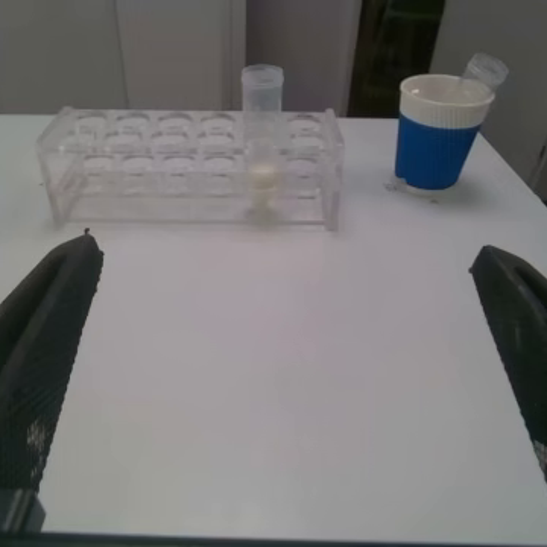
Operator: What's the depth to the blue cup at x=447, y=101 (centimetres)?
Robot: 43.6 centimetres
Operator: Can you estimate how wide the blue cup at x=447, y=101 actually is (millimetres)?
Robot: 65 millimetres
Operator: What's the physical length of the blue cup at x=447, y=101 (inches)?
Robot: 4.1 inches
